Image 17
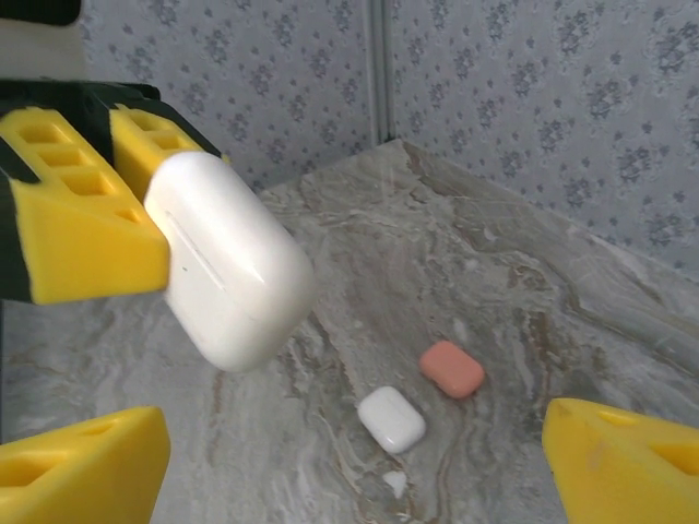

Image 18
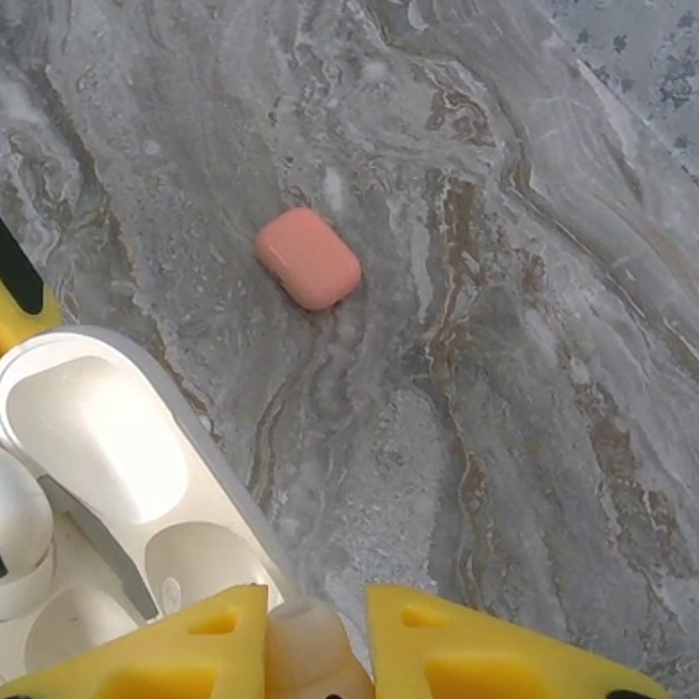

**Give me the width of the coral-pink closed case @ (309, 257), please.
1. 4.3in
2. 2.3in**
2. 2.3in

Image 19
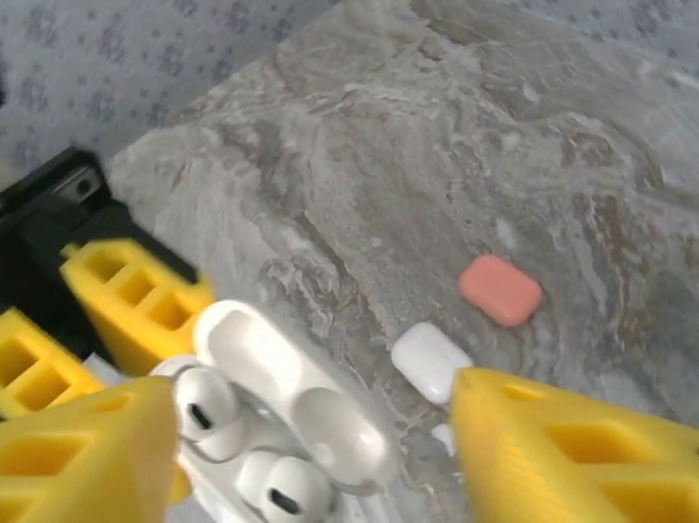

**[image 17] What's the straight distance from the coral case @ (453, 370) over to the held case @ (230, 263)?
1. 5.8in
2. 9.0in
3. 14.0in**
3. 14.0in

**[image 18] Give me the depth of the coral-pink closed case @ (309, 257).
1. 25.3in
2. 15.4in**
2. 15.4in

